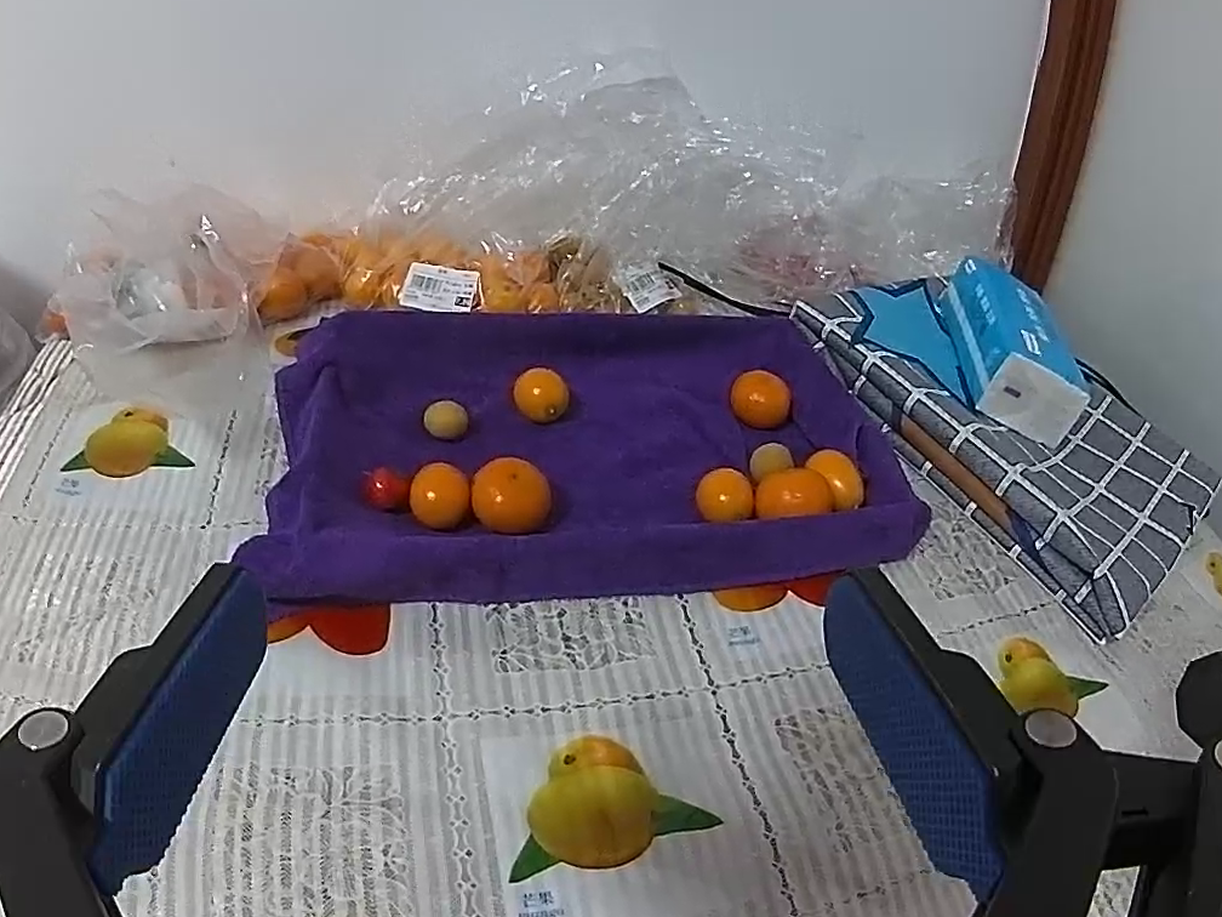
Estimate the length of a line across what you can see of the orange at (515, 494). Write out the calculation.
Real span ≈ 4.2 cm
Edge pixels: (469, 494), (550, 494)
Apparent span = 550 − 469 = 81 px
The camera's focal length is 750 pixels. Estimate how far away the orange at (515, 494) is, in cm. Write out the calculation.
Depth = focal length × real span ÷ apparent span = 750 × 4.2 ÷ 81 = 38.9 cm
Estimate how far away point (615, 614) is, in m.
0.356
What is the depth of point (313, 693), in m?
0.300
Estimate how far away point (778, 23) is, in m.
0.601
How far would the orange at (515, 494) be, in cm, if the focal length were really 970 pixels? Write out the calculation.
Depth = focal length × real span ÷ apparent span = 970 × 4.2 ÷ 81 = 50.3 cm
